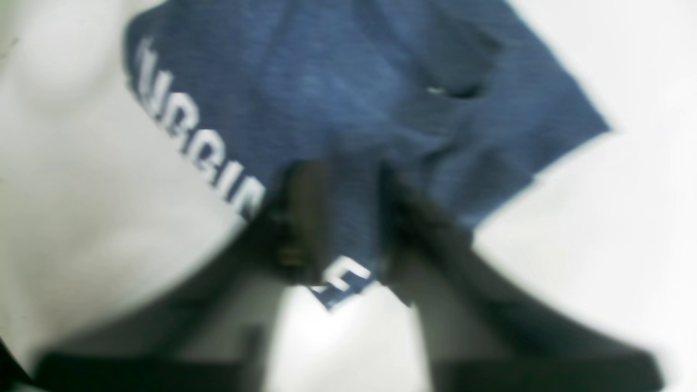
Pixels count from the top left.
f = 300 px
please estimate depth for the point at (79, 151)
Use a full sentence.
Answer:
From the viewpoint of this photo, the point at (79, 151) is 22.8 cm away.
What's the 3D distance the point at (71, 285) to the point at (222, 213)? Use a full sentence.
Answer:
The point at (71, 285) and the point at (222, 213) sit about 12.5 cm from each other.
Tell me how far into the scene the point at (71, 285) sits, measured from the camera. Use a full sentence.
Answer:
The distance between the lens and the point at (71, 285) is 22.0 cm.
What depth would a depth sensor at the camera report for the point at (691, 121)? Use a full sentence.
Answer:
From the lens, the point at (691, 121) is about 22.4 cm away.
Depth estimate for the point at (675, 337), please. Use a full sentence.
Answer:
In camera coordinates, the point at (675, 337) has a depth of 20.7 cm.
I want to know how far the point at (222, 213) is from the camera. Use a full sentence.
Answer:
The point at (222, 213) is at a depth of 22.1 cm.
